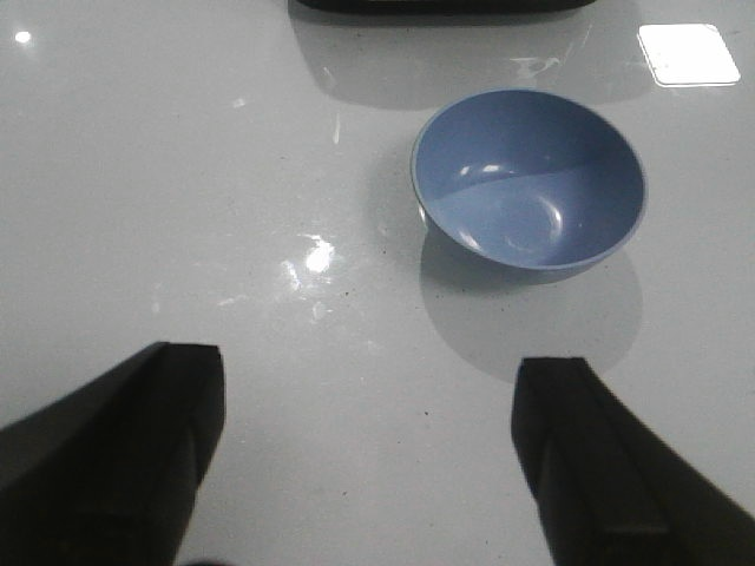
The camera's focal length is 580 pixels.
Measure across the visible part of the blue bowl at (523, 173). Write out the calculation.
True size ≈ 13.4 cm
Edges: (419, 136), (638, 223)
Size in the image = sqrt((638 - 419)^2 + (223 - 136)^2) = 236 px
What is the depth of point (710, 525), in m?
0.07
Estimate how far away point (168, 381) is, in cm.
9.7
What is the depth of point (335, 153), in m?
0.41
